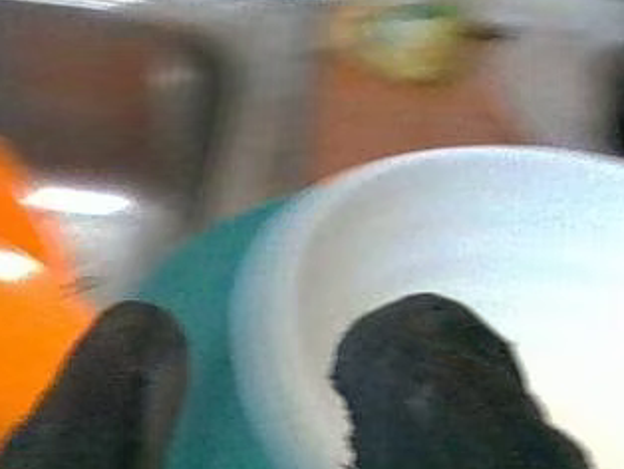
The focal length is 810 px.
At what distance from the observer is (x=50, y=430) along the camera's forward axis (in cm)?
7.0

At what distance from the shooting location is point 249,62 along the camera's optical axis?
0.444m

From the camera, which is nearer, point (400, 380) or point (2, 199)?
point (400, 380)

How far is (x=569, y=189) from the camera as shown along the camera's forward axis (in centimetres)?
24.2

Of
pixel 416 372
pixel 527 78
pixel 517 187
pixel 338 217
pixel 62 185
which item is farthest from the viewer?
pixel 62 185

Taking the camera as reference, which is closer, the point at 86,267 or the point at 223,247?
the point at 223,247

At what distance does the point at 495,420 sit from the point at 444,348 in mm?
13

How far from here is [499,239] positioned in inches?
9.51

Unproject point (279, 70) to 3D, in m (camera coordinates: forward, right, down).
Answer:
(0.442, -0.019, -0.089)

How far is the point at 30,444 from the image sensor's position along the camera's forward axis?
68 mm

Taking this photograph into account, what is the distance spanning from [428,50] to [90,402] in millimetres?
404

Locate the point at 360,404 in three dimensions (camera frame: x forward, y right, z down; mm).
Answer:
(90, 5, 19)

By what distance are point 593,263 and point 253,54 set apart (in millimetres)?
262

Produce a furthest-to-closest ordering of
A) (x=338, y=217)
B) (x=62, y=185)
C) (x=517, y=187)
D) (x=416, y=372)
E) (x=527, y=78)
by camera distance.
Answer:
(x=62, y=185), (x=527, y=78), (x=517, y=187), (x=338, y=217), (x=416, y=372)

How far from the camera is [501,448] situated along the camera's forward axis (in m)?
0.072

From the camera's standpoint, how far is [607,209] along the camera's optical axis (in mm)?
243

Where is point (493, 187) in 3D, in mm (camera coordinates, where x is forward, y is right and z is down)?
(239, 51, -13)

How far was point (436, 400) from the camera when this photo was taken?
0.078 m

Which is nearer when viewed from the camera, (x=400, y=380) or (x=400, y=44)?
(x=400, y=380)

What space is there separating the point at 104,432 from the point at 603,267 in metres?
0.203

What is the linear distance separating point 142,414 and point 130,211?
461 millimetres

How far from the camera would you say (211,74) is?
18.03 inches

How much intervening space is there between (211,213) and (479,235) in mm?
127
